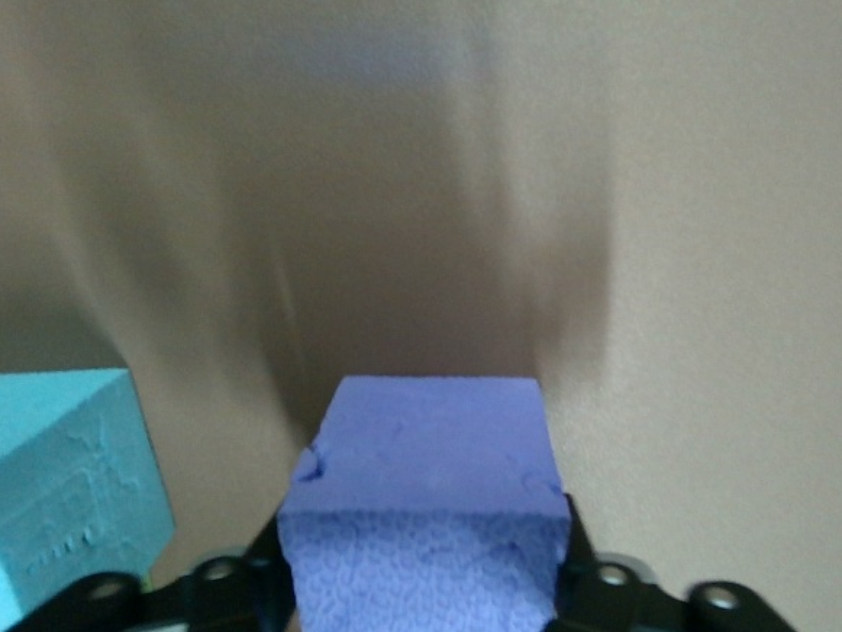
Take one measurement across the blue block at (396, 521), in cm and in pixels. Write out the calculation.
Physical size: about 5.9 cm
Edge pixels: (278, 521), (568, 521)
Apparent size = 568 - 278 = 290 px
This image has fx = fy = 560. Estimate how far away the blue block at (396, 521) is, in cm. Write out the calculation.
Depth = focal length * physical size / apparent size = 560 * 5.9 / 290 = 11.4 cm
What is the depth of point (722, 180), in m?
0.15
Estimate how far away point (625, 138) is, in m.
0.15
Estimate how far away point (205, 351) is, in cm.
16.8
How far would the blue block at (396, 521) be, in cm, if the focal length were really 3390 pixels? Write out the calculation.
Depth = focal length * physical size / apparent size = 3390 * 5.9 / 290 = 69.0 cm
